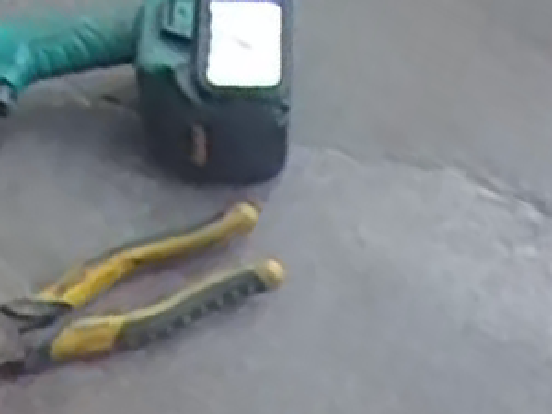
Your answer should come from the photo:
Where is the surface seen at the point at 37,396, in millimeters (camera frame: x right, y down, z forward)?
(-117, 93, 727)

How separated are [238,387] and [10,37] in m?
0.232

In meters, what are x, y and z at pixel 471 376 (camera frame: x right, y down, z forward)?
(0.096, 0.083, 0.730)

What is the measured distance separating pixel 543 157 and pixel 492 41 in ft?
0.298

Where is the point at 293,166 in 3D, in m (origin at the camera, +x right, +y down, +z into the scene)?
(0.010, -0.022, 0.809)

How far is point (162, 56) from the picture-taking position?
2.536ft

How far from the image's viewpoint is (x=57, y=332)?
2.395ft

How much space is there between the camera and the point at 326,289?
0.769 metres

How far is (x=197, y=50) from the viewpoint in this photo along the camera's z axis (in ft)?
2.522

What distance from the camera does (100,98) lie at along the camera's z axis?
83.5cm

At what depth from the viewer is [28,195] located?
0.795m

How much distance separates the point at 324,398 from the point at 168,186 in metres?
0.149

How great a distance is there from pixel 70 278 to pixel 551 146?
10.80 inches

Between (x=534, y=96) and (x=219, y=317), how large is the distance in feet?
0.754

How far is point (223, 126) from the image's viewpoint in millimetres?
770

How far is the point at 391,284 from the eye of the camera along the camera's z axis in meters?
0.769

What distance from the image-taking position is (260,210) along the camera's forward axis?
77.9 centimetres

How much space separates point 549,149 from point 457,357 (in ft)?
0.484
